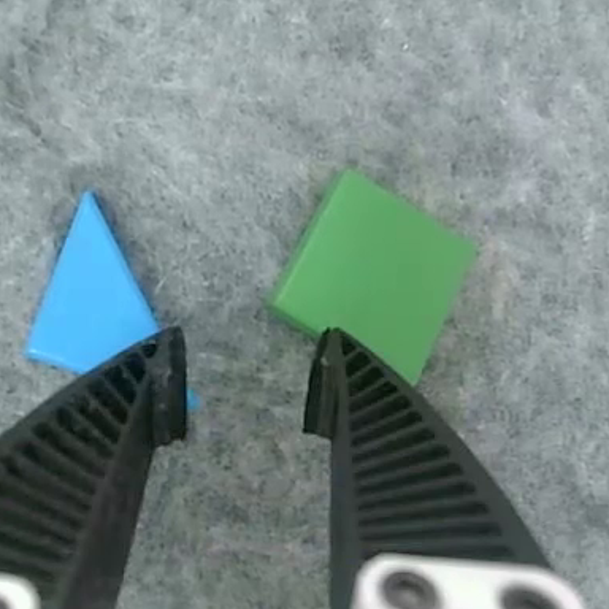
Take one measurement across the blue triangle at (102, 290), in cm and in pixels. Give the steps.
Real size ≈ 2.1 cm
Edges: (51, 271), (150, 308)
Apparent size = sqrt((150 - 51)^2 + (308 - 271)^2) = 106 px
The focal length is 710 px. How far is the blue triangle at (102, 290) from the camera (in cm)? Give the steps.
Distance from the camera = focal length * real size / apparent size = 710 * 2.1 / 106 = 14.1 cm
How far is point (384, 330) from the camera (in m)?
0.151
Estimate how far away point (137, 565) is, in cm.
14.1
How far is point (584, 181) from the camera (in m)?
0.183
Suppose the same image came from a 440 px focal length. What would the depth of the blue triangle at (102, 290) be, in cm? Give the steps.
Distance from the camera = focal length * real size / apparent size = 440 * 2.1 / 106 = 8.7 cm
